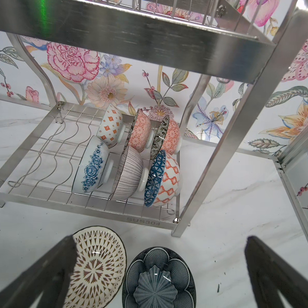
1. Operator question: is the cream bowl seen at 97,268 on the right of the gripper? Write 1 for yes and 0 for no.
0
2. How much reach is still needed along the approach axis to get level with the dish rack seen at 83,209? Roughly is fine.
18 centimetres.
3. How far does the hand need to go straight ahead to be even with the cream bowl seen at 97,268? Roughly is fine.
12 centimetres.
4. Could you work out how far sideways the hand needs to shift to line up with the dish rack seen at 83,209? Roughly is fine.
Left: 14 centimetres.
